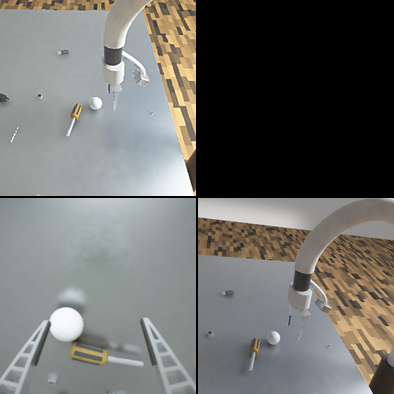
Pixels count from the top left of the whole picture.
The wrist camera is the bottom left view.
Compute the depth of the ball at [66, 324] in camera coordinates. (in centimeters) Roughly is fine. Its depth is about 16 cm.
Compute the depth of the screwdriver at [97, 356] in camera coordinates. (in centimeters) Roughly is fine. Its depth is about 21 cm.
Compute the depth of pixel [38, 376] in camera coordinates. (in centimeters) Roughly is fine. Its depth is about 29 cm.
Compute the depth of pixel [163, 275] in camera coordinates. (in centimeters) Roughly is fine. Its depth is about 17 cm.
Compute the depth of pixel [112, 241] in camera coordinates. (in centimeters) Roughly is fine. Its depth is about 15 cm.
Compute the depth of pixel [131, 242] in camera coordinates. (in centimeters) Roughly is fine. Its depth is about 15 cm.
